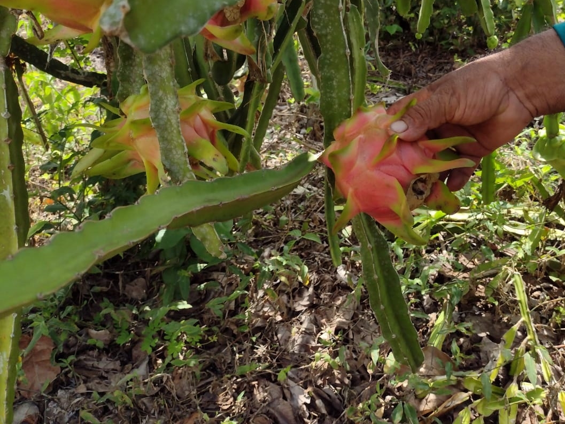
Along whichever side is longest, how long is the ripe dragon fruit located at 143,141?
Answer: It comes to about 14.5 centimetres.
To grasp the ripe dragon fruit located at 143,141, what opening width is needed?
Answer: Around 8.6 centimetres, I'd say.
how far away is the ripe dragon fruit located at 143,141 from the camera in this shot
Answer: That's 62.4 centimetres.
